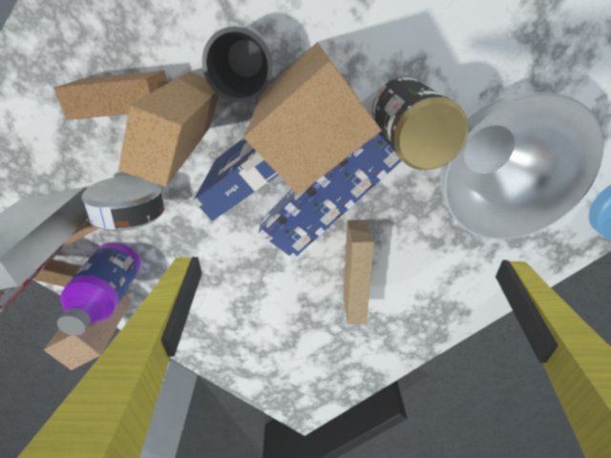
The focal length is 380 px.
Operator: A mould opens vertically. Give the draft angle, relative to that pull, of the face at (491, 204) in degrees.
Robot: 39°.
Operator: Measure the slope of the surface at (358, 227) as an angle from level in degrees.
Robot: 90°.
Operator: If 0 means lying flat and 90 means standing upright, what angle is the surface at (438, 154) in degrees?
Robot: 0°.
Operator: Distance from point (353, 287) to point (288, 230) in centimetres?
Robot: 11.5 cm.
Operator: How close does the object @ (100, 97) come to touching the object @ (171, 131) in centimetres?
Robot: 1.1 cm.
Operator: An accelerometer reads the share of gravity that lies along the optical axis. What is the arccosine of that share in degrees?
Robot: 30°.
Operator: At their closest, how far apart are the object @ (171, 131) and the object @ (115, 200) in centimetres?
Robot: 7.8 cm.
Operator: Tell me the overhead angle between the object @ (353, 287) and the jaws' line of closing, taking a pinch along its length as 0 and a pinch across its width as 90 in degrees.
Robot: 89°.
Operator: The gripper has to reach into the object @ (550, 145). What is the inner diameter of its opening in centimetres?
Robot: 15.9 cm.
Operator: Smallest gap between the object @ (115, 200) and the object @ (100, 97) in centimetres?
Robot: 8.1 cm.
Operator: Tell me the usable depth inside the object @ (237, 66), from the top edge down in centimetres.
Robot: 6.4 cm.
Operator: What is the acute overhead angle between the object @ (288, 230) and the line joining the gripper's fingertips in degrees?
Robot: 47°.
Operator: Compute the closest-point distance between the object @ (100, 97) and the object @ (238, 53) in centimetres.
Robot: 5.7 cm.
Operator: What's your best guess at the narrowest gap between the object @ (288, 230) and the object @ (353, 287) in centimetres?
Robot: 2.6 cm.
